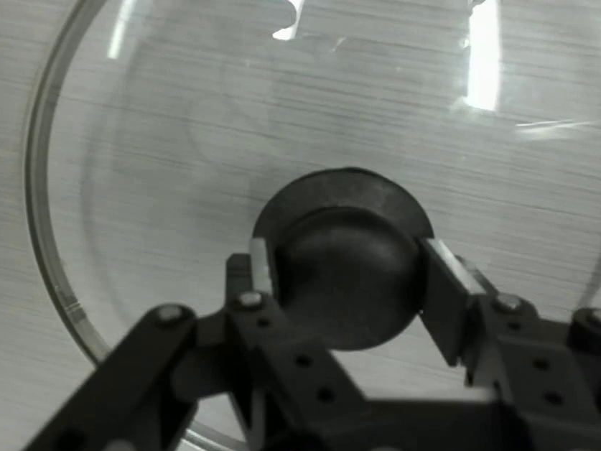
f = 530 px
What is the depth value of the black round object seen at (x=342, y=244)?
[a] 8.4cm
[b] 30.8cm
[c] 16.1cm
[c] 16.1cm
